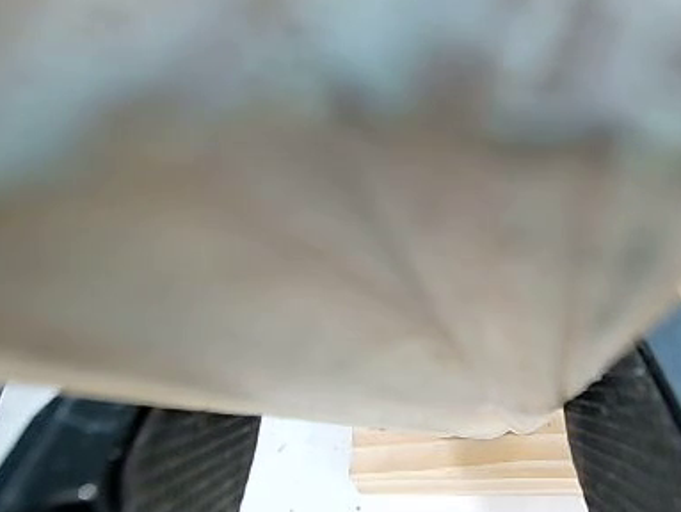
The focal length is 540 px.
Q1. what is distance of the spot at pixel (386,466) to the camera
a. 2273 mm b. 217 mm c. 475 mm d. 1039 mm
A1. b

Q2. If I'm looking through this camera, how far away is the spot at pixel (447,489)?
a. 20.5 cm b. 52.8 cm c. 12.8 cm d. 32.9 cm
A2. a

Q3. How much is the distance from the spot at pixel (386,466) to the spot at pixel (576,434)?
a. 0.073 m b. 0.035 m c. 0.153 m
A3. c

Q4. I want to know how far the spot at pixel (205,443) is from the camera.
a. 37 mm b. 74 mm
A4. b

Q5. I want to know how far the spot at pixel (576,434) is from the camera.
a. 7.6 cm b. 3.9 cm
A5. a

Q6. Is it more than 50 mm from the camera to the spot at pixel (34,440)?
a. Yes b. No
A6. a

